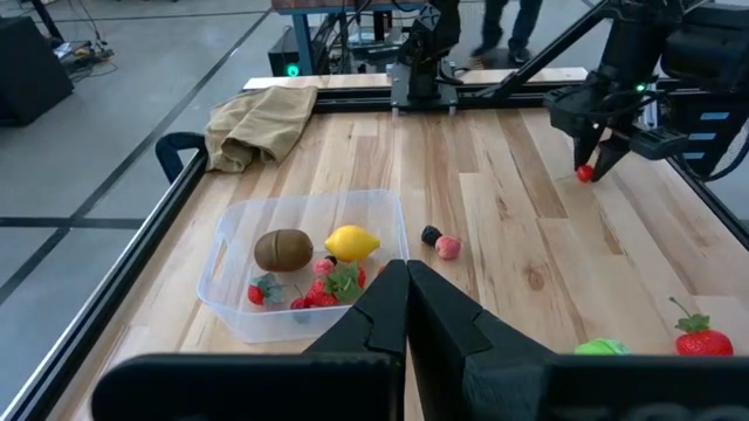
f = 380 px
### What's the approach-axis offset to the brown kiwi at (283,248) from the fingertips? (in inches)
11.5

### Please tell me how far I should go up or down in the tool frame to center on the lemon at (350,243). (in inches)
down by 4.8

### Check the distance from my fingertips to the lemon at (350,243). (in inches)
12.7

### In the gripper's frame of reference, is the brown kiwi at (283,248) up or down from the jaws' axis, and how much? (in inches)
down by 5.0

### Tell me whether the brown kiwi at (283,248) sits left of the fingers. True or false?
true

